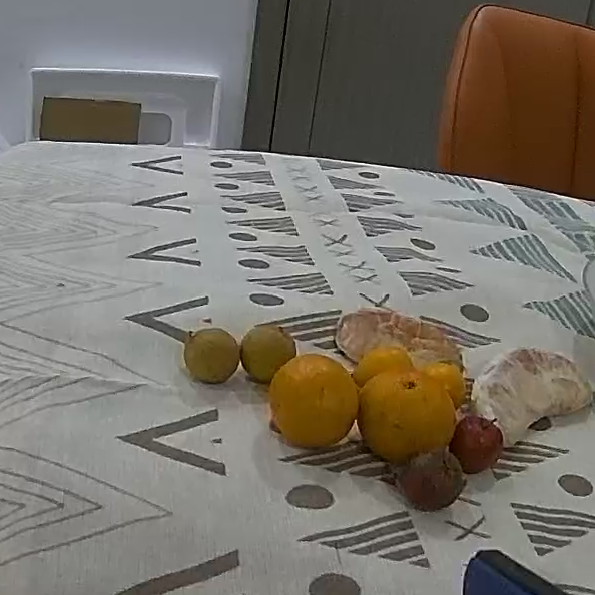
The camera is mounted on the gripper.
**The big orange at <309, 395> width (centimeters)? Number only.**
3.6

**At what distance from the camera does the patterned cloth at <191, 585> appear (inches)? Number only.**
9.7

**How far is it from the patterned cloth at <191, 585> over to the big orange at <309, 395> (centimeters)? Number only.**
9.5

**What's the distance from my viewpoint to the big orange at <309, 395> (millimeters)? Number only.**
301

